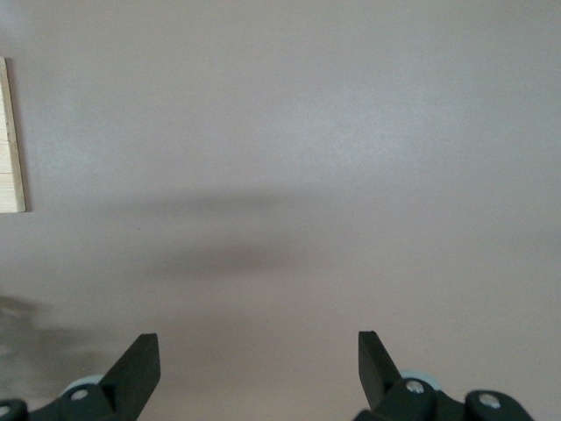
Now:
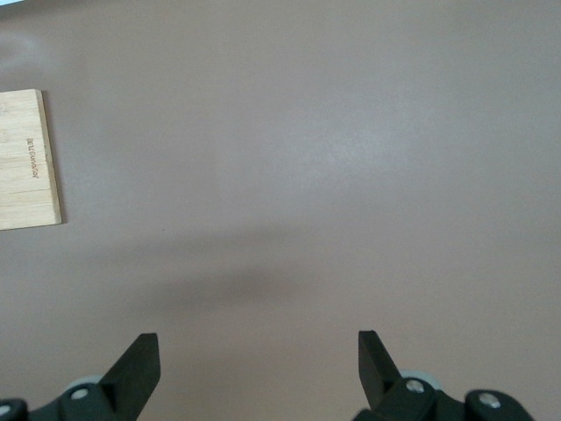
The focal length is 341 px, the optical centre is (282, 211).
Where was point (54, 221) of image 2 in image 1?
[16, 209]
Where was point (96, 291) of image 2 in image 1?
[62, 288]
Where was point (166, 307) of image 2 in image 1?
[138, 312]
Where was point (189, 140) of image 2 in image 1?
[173, 130]
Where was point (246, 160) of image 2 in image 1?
[236, 159]
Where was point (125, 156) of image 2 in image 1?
[100, 142]
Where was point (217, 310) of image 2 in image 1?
[193, 320]
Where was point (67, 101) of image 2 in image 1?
[35, 72]
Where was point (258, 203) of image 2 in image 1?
[245, 207]
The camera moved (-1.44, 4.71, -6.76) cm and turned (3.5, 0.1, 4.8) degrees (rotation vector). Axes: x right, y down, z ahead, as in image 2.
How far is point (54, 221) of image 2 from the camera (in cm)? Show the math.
Match in image 1: (16, 209)
Lens distortion: small
Without the rotation = (16, 209) rotated by (-3.5, -0.1, -4.8) degrees = (16, 252)
Parallax in x = 16 - 54 = -38 px
Pixels from centre = 16 - 282 = -266 px
Depth = (focal length * move right - pixels from centre * move ahead) / parallax = (341 * (-1.44) - (-266) * (-6.76)) / (-38) = (-491.04 - 1798.16) / (-38) = -2289.2 / (-38) = 60.2 cm
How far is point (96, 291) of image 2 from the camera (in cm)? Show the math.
Match in image 1: (62, 288)
Lens distortion: small
Without the rotation = (62, 288) rotated by (-3.5, -0.1, -4.8) degrees = (66, 329)
Parallax in y = 329 - 291 = 38 px
Pixels from centre = 329 - 211 = 118 px
Depth = (focal length * move down - pixels from centre * move ahead) / parallax = (341 * 4.71 - 118 * (-6.76)) / 38 = (1606.11 - (-797.68)) / 38 = 2403.79 / 38 = 63.3 cm
